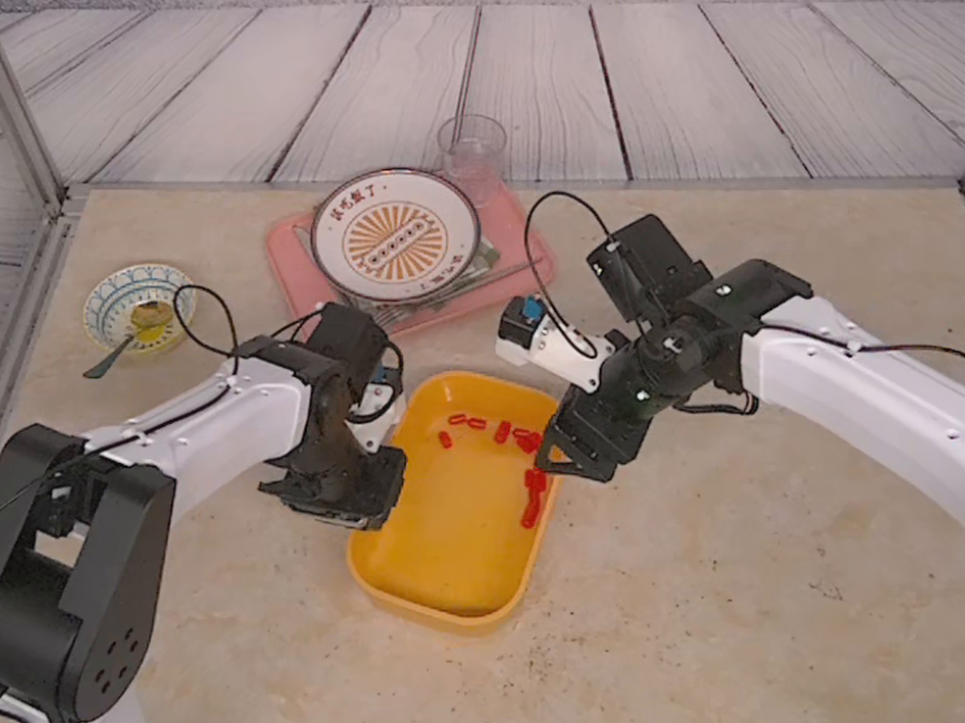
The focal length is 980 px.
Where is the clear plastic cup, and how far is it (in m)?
(471, 146), 1.216 m
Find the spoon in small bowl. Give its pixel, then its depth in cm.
(91, 372), 97.0 cm
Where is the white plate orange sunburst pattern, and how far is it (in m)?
(403, 234), 1.162 m
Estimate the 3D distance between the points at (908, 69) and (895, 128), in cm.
8.4
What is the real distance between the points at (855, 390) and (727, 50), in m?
0.662
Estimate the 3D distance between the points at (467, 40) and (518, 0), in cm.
7.5
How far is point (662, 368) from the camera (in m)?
0.717
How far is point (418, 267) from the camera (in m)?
1.135
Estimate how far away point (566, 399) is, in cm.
77.3
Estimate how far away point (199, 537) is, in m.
0.941
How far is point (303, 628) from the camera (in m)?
0.885
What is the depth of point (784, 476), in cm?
97.8
